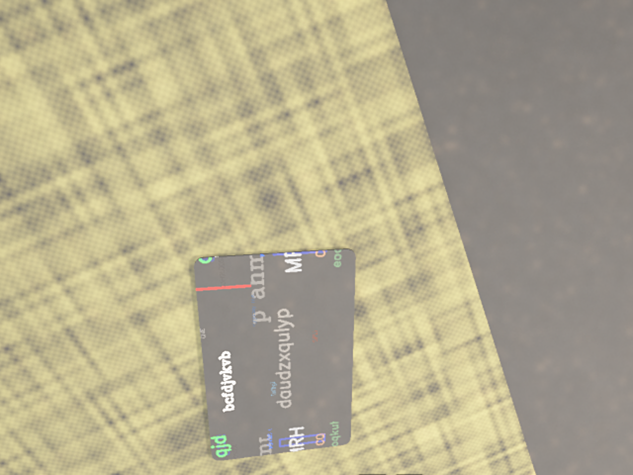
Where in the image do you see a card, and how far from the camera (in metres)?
[277, 350], 0.207 metres

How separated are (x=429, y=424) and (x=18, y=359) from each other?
15.3 centimetres

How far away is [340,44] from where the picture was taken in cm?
16.9

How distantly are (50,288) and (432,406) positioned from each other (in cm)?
14.7

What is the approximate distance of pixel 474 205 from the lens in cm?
19.6

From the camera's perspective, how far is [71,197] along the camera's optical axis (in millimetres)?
176

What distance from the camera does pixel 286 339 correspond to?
205 millimetres

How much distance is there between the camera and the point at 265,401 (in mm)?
214

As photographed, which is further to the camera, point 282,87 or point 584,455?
point 584,455

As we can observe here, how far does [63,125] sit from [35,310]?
0.062 meters

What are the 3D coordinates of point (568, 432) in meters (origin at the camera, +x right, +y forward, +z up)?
(0.112, 0.246, -0.087)

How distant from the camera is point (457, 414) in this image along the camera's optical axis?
0.232 metres

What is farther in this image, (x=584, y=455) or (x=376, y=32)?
(x=584, y=455)

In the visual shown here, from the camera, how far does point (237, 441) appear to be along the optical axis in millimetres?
220

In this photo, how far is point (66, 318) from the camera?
0.191m

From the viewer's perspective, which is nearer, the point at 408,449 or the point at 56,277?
the point at 56,277

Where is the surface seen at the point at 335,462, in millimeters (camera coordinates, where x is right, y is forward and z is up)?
(8, 232, -92)
